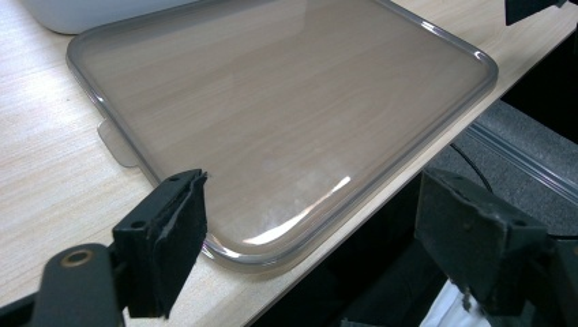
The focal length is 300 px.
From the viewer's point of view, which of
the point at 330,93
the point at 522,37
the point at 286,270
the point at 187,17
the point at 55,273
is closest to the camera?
the point at 55,273

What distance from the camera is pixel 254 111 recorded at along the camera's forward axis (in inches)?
8.44

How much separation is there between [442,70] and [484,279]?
26.4 centimetres

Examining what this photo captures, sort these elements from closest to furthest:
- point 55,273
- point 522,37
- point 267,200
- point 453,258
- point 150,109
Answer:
1. point 55,273
2. point 453,258
3. point 267,200
4. point 150,109
5. point 522,37

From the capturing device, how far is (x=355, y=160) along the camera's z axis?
0.200 m

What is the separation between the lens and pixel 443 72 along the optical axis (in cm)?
27.9

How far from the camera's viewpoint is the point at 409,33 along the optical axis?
316 mm

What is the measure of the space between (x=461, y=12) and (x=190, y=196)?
42.5 cm

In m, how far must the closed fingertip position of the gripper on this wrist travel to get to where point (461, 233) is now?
0.053

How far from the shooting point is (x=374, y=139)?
0.214 m

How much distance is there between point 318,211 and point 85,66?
0.203 m

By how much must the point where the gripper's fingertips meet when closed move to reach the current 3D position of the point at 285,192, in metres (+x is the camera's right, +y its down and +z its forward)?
(-0.012, 0.010, 0.064)

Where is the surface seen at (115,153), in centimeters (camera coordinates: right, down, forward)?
(-10.5, -0.6, 17.8)

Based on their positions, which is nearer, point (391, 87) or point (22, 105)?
point (22, 105)

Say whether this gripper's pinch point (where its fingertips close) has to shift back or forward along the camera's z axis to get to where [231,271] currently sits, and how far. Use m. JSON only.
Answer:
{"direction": "forward", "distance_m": 0.033}

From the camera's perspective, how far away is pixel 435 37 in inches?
12.59

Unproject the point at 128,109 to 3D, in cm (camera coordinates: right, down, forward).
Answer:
(-10.9, -3.7, 20.0)

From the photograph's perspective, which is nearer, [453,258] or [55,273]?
[55,273]

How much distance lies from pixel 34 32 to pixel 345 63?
0.847 feet

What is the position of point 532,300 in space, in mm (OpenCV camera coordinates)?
(52, 29, 62)

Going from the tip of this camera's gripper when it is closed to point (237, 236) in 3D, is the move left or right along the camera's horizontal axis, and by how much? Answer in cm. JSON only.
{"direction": "left", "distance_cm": 3.7}

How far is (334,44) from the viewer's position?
0.282m

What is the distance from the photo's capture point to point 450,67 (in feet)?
0.940

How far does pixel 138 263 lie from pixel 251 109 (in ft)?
0.535

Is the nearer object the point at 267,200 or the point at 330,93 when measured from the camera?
the point at 267,200

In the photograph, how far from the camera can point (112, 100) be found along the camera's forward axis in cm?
20.3

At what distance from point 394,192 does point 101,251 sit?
166 mm
